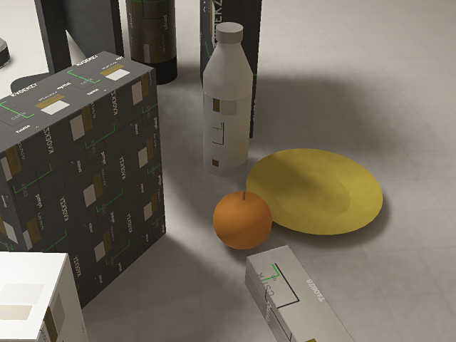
**From the camera, how far is the plate at (315, 191)? Use a full sentence.**
The scene depth at the plate at (315, 191) is 62.0 cm.

**camera to the bottle at (226, 104) distance pls
Use a full sentence.**
The camera sees the bottle at (226, 104) at a depth of 58.0 cm.

**Depth check: is the spot at pixel (370, 194) in front of the box at (83, 169) from the camera's point of view? True or false?**
false

**Estimate the distance between the camera and the spot at pixel (22, 306). Use a full sentence.**
Looking through the camera, the spot at pixel (22, 306) is about 28.4 cm away.

**Find the distance between the spot at pixel (110, 237) and the camera. Use a full sentence.**
Along the camera's viewing axis, the spot at pixel (110, 237) is 47.4 cm out.

